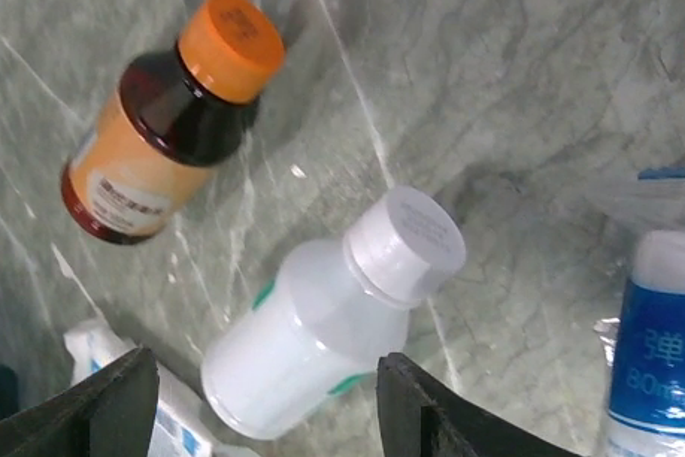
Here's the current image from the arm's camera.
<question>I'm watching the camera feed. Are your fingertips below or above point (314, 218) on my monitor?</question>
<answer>below</answer>
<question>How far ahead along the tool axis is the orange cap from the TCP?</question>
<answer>77 mm</answer>
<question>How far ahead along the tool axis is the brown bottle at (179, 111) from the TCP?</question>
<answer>76 mm</answer>
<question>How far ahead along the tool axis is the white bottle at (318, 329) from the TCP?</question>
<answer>16 mm</answer>
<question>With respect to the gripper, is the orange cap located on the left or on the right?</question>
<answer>left</answer>
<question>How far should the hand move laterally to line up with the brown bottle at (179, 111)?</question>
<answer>31 mm to the left</answer>
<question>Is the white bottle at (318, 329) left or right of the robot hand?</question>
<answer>right</answer>
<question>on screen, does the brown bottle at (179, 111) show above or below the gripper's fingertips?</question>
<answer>above</answer>
